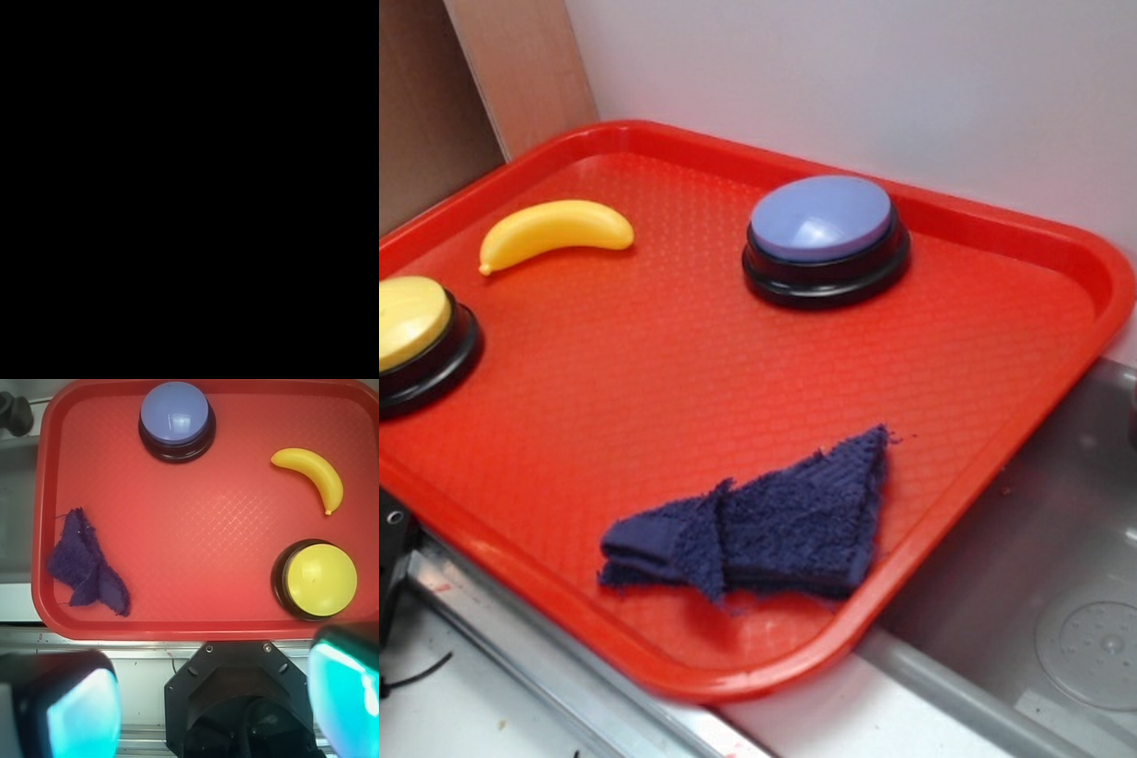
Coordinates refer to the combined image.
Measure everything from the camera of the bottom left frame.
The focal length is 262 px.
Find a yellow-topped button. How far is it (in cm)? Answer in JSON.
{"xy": [316, 579], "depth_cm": 24.7}
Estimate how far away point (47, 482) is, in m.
0.279
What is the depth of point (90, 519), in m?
0.286
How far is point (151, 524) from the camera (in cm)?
28.6
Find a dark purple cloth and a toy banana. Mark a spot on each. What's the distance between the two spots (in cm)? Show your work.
Dark purple cloth: pixel (86, 566), depth ≈ 26.5 cm
Toy banana: pixel (313, 473), depth ≈ 27.3 cm
Offset across the image ≈ 25.7 cm
Depth offset = 27.3 - 26.5 = 0.8 cm
Total distance = sqrt(offset across the image^2 + depth offset^2) = sqrt(25.7^2 + 0.8^2) = 25.7 cm
